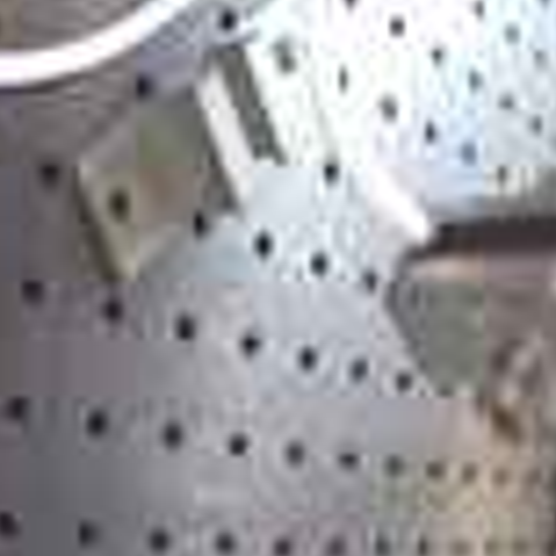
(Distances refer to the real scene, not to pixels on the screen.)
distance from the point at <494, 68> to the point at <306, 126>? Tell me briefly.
~11.2 cm
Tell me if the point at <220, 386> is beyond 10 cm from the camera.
Yes.
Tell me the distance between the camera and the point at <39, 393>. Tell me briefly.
19.7 cm.
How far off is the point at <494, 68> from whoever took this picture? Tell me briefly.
Around 31.8 cm.
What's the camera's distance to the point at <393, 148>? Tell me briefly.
The camera is 27.9 cm from the point at <393, 148>.
